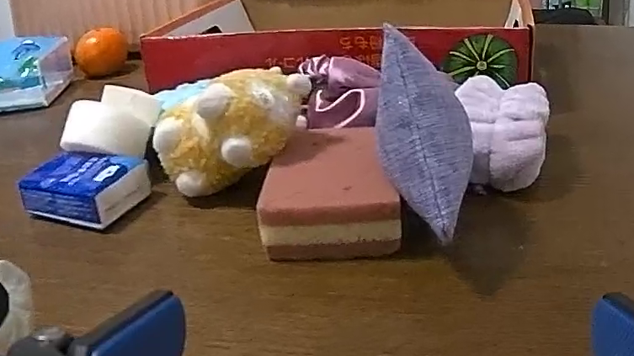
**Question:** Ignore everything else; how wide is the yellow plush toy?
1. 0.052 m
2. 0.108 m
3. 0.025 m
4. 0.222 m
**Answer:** 1.

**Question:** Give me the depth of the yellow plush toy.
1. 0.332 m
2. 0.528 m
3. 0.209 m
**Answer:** 1.

